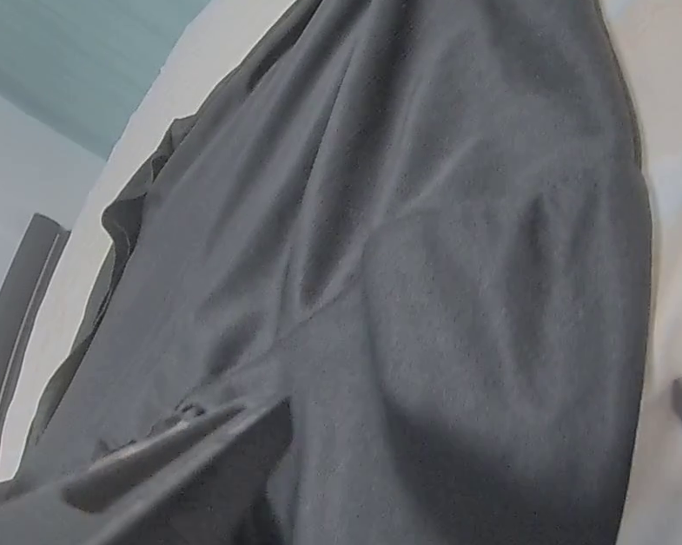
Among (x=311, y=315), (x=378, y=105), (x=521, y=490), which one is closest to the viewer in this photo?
(x=521, y=490)

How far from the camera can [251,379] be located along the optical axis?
0.575 feet

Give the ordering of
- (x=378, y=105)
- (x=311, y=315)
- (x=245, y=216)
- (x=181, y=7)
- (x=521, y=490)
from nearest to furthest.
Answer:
1. (x=521, y=490)
2. (x=311, y=315)
3. (x=378, y=105)
4. (x=245, y=216)
5. (x=181, y=7)

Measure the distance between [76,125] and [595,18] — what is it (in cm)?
280.6

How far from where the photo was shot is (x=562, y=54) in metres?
0.113

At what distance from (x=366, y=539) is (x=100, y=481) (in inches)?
2.54

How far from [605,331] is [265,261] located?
0.155 metres

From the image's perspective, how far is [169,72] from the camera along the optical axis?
3.357 feet

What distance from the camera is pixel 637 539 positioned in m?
0.068

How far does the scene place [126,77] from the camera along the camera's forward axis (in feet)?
6.720

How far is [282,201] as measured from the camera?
21.5 cm

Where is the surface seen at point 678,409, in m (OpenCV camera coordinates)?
(0.061, 0.029, 0.069)

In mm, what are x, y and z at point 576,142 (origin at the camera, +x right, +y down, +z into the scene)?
(58, -31, 99)

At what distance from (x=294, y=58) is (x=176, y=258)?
152 millimetres

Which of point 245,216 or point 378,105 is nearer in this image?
point 378,105

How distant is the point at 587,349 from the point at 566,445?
0.77 inches

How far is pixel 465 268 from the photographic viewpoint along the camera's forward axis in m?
0.111

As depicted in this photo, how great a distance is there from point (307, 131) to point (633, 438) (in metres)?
0.202

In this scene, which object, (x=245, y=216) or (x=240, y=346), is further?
(x=245, y=216)

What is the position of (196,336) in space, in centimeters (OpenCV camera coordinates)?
(-7.1, 3.2, 23.0)

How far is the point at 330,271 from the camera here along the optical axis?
161mm

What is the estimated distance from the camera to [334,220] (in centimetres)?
17.0
